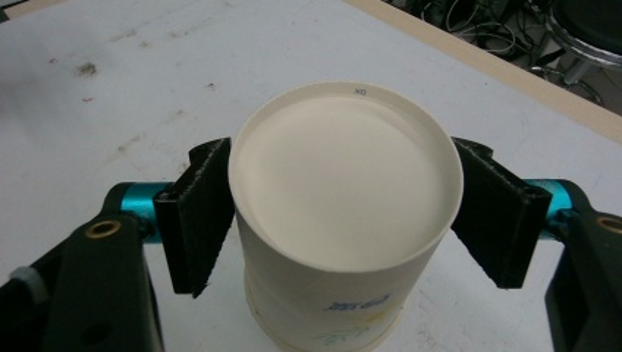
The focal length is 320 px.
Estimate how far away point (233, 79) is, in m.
0.373
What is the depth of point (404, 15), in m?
0.473
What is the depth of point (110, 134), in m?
0.327
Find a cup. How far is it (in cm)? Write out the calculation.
Position in the image: (345, 192)
Opposite edges: (236, 217), (454, 217)
Size in the image = 454 − 236 = 218 px
Physical size ≈ 5.5 cm
Depth = focal length × physical size ÷ size in the image = 320 × 5.5 ÷ 218 = 8.1 cm
